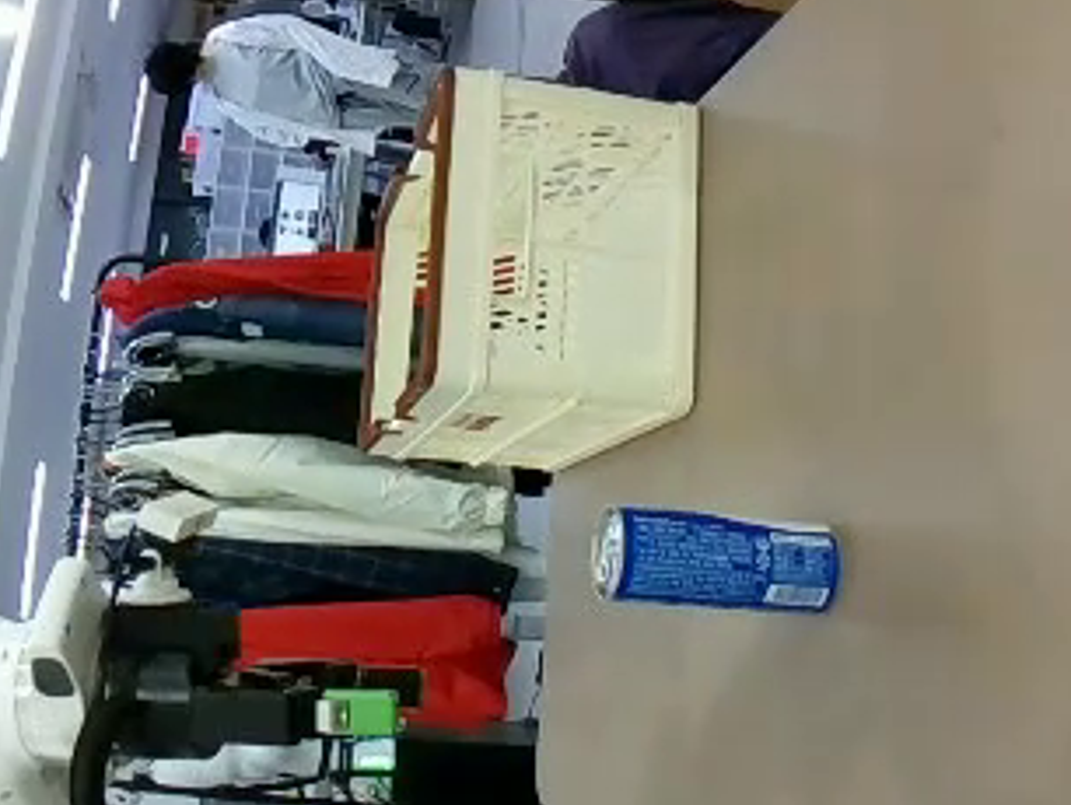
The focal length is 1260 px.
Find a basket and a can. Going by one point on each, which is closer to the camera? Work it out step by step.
Basket: at (558, 302), depth ≈ 91.0 cm
Can: at (719, 561), depth ≈ 68.1 cm
Depths: 68.1 < 91.0
Closer to the camera: can
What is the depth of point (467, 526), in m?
2.181
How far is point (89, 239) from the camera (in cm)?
653.0
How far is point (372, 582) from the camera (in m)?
2.221
